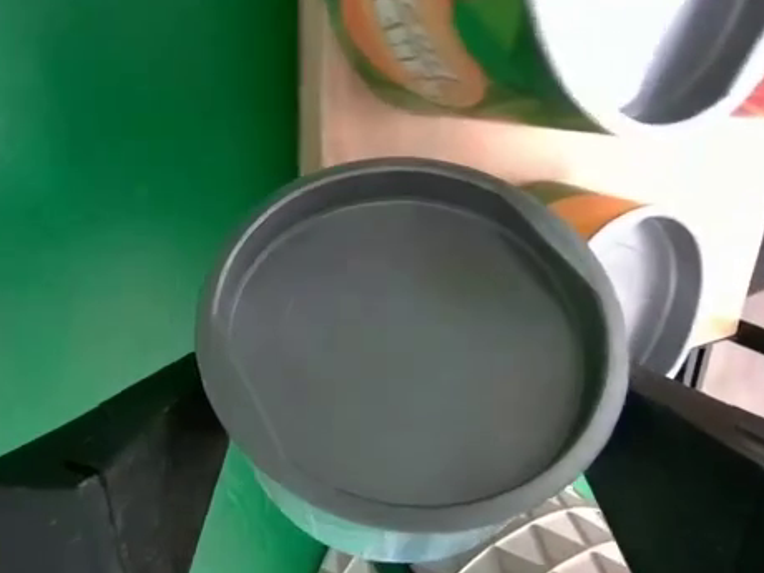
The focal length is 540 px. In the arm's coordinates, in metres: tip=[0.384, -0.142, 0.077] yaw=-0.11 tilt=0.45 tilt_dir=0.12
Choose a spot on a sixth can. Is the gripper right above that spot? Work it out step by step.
Sixth can: at (409, 376)
Where the gripper would land: (408, 368)
Gap right in the image ≈ -0.011 m
Gap up in the image ≈ 0.009 m
Image right, in the arm's axes = (cos(yaw), sin(yaw)) = (cos(-0.11), sin(-0.11)) = (0.994, -0.110)
Image up, in the arm's axes = (-sin(yaw), cos(yaw)) = (0.110, 0.994)
Move = gap right * image right + gap up * image up = -0.011 * (0.994, -0.110) + 0.009 * (0.110, 0.994) = (-0.010, 0.010) m
Target = tip + move = (0.384, -0.142) + (-0.010, 0.010) = (0.374, -0.132) m
Length of the move = sqrt((-0.010)^2 + 0.010^2) = 0.014 m
Lined up (within 0.02 m)? 0.014 < 0.02, so yes
